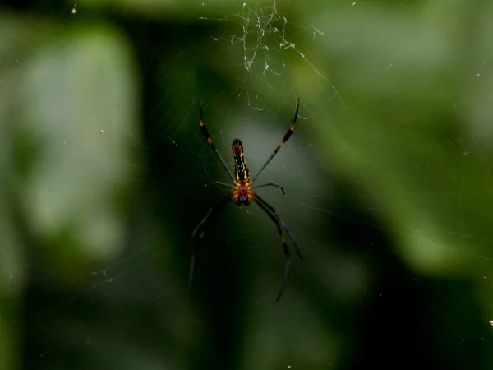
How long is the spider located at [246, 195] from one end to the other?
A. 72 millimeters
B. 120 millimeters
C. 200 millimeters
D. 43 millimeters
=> B. 120 millimeters
